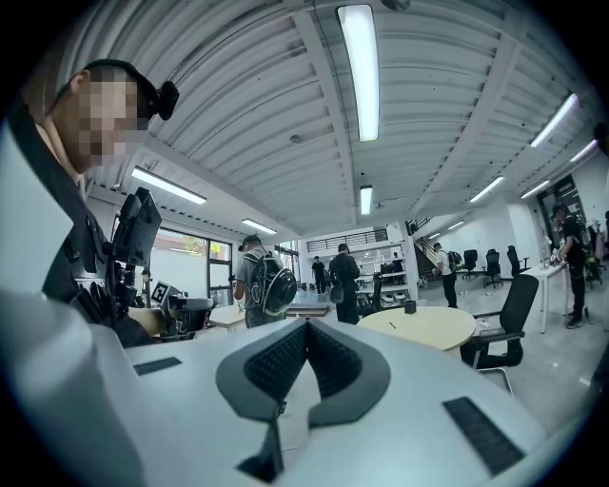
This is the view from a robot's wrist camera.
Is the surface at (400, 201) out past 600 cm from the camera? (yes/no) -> No.
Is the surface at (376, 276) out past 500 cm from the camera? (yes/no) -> No.
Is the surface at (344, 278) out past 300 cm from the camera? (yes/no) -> No.
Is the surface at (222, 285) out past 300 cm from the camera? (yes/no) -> Yes.
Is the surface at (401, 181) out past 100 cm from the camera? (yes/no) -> Yes.
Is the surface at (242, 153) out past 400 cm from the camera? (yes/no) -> No.
